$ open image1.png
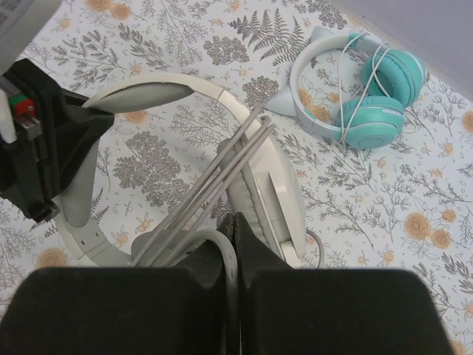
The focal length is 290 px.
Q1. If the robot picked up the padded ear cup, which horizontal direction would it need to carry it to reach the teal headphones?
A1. Right.

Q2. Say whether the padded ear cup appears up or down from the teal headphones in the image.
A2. Down.

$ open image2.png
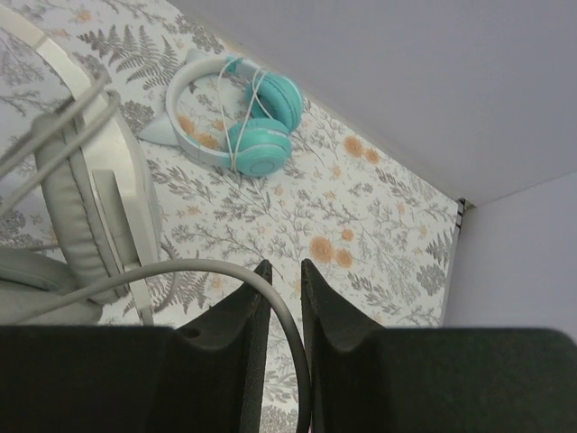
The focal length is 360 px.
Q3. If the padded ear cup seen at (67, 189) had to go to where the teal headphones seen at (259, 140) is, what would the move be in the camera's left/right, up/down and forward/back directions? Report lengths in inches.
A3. 2.8 inches right, 3.3 inches up, 10.6 inches forward.

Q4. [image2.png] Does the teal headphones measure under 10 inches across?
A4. Yep.

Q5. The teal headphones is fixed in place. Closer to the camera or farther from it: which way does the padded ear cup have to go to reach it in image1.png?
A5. Farther.

